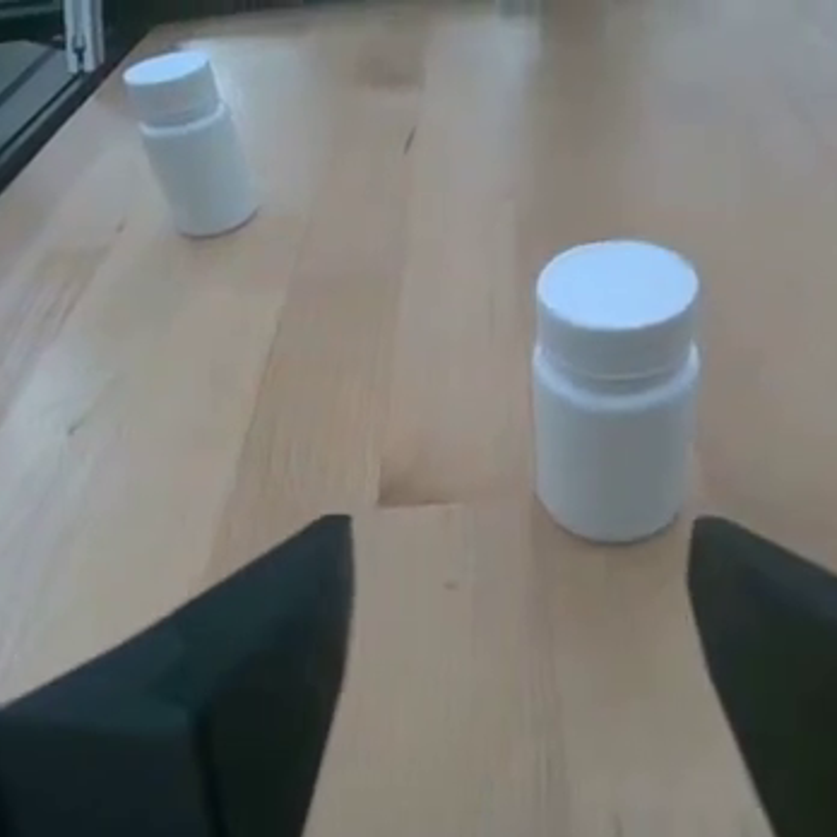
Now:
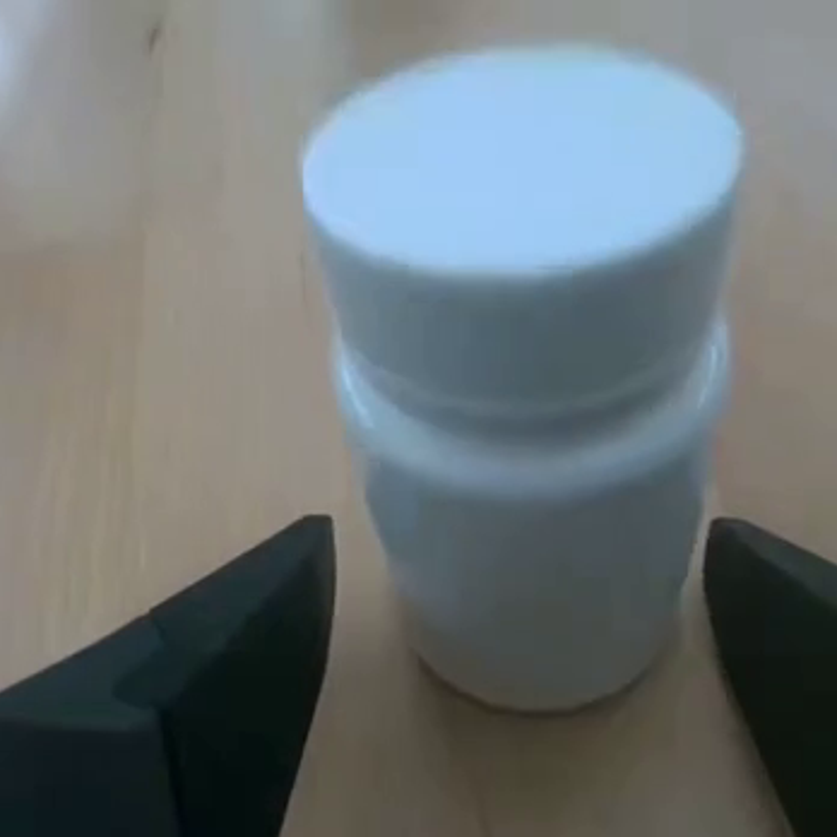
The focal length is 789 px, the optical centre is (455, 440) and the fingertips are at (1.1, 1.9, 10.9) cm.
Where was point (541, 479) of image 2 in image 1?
[611, 405]
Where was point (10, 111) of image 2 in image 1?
[315, 184]
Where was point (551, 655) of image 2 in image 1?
[600, 505]
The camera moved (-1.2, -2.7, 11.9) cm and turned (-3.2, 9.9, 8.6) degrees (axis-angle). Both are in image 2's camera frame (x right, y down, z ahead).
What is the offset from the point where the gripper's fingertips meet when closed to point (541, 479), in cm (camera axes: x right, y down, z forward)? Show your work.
In image 1: (611, 405)
Lens distortion: small
With the camera's turn undone = (611, 405) rotated by (3.2, -9.9, -8.6) degrees = (463, 349)
Parallax in y = 349 - 479 = -130 px
Pixels from centre = 349 - 440 = -91 px
Depth = (focal length * move down - pixels from centre * move ahead) / parallax = (789 * (-2.7) - (-91) * 11.9) / (-130) = (-2130.3 - (-1082.9)) / (-130) = -1047.4 / (-130) = 8.1 cm
Right of the camera = (x - centre x) * depth / focal length = (541 - 455) * 8.1 / 789 = 0.9 cm
Down from the camera = (y - centre y) * depth / focal length = (479 - 440) * 8.1 / 789 = 0.4 cm
Offset = (right, down, depth) - fingertips = (0.9, 0.4, 8.1) - (1.1, 1.9, 10.9) = (-0.2, -1.5, -2.8) cm
Would closing now pinch that exact spot? no
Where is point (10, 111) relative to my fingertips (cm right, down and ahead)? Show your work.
In image 1: (315, 184)
Lens distortion: small
With the camera's turn undone = (315, 184) rotated by (3.2, -9.9, -8.6) degrees = (121, 156)
Parallax in x = 121 - 10 = 111 px
Pixels from centre = 121 - 455 = -334 px
Depth = (focal length * move right - pixels from centre * move ahead) / parallax = (789 * (-1.2) - (-334) * 11.9) / 111 = (-946.8 - (-3974.6)) / 111 = 3027.8 / 111 = 27.3 cm
Right of the camera ≈ -15.6 cm
Down from the camera ≈ -11.5 cm
Offset = (right, down, depth) - fingertips = (-15.6, -11.5, 27.3) - (1.1, 1.9, 10.9) = (-16.7, -13.4, 16.4) cm
Would closing now pinch that exact spot? no
